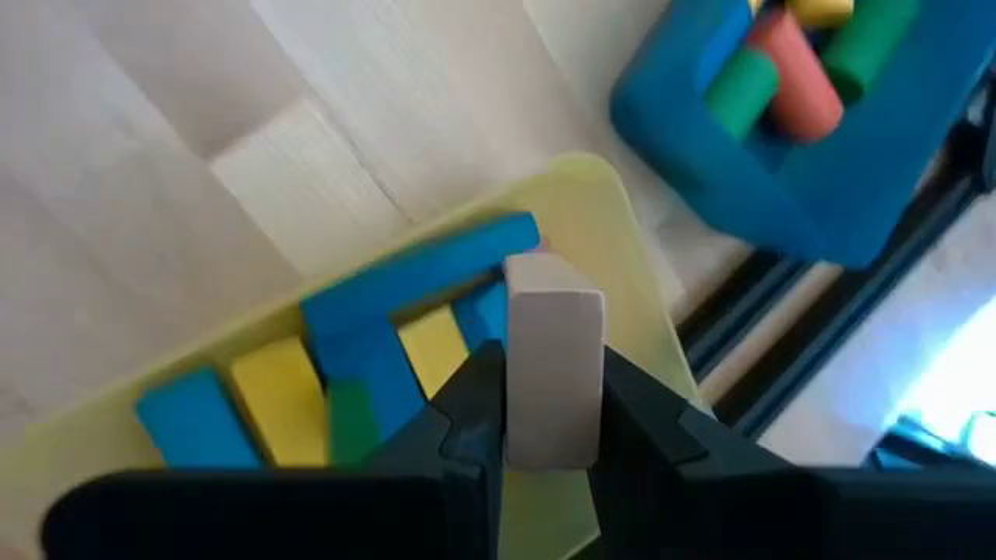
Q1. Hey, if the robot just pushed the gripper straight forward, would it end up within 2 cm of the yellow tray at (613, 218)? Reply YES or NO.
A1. NO

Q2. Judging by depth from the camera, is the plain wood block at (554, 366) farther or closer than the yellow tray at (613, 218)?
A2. Closer

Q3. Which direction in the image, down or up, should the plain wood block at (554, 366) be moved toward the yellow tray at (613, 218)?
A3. Up

